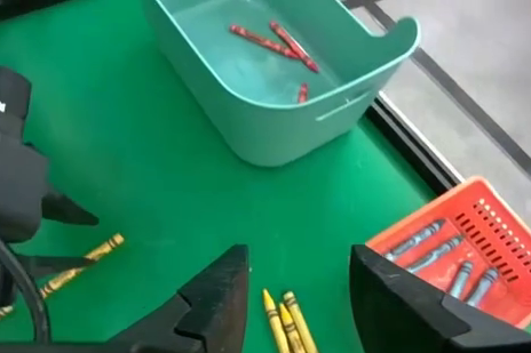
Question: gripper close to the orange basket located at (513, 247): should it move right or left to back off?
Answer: left

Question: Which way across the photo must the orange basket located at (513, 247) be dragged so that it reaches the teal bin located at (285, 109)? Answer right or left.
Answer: left

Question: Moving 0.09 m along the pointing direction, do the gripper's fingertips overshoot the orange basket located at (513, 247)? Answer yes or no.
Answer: No

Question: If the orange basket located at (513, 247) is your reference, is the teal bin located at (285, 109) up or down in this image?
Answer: up

